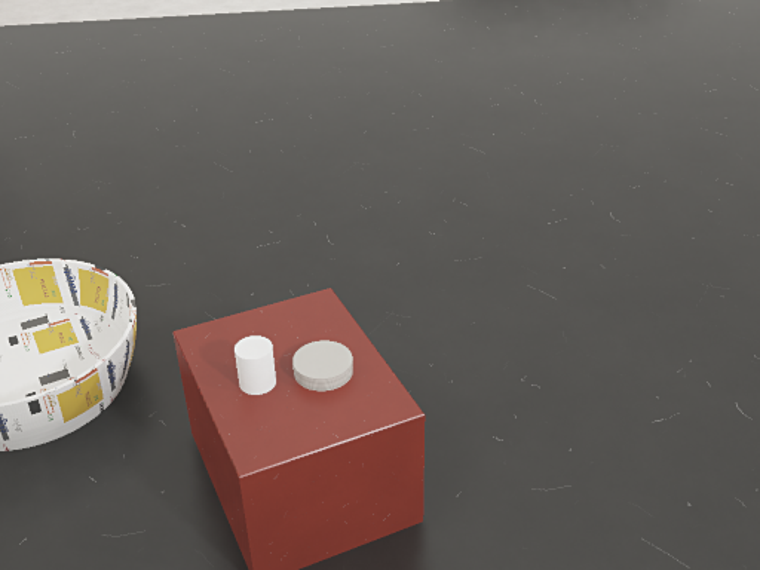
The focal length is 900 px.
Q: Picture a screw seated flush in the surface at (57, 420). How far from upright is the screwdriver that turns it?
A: ~72 degrees
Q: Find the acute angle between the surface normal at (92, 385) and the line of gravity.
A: ~79 degrees
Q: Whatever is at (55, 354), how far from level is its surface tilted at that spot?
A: ~0 degrees
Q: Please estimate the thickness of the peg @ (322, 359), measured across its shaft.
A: ~3 cm
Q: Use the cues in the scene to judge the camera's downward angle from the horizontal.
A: ~35 degrees
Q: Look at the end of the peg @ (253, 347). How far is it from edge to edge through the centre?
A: ~2 cm
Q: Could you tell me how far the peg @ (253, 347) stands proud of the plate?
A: ~2 cm
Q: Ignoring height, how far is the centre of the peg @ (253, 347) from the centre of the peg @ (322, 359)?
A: ~3 cm
